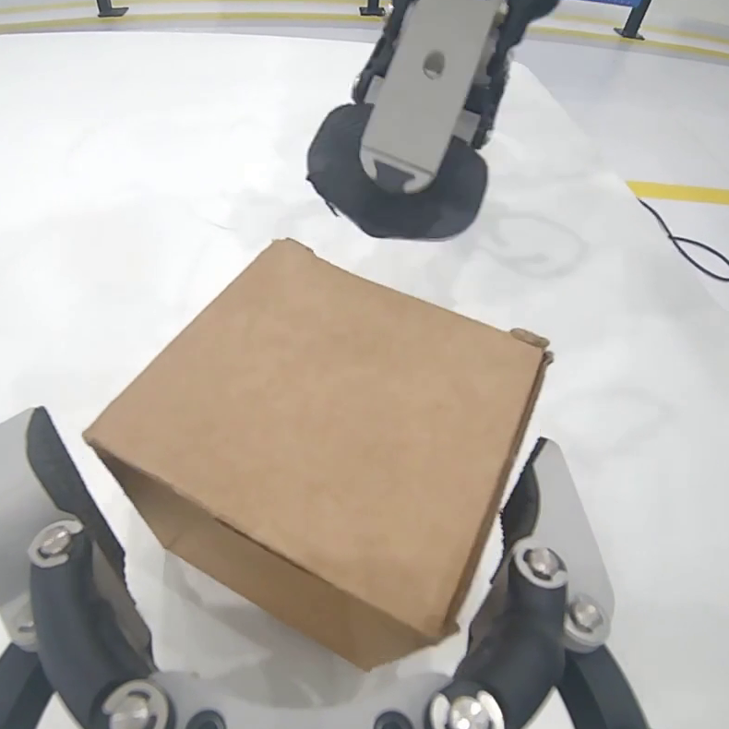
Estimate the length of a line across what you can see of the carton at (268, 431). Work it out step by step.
Real size ≈ 8.1 cm
Edges: (134, 379), (494, 519)
Size in pixels = √((494 − 134)² + (519 − 379)²) = 386 px
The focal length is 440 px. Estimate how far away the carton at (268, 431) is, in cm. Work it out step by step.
Depth = focal length × real size ÷ size in pixels = 440 × 8.1 ÷ 386 = 9.2 cm
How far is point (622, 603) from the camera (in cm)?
15.7
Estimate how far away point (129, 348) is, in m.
0.212
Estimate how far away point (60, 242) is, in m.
0.252
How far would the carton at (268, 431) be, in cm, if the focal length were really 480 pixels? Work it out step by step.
Depth = focal length × real size ÷ size in pixels = 480 × 8.1 ÷ 386 = 10.1 cm
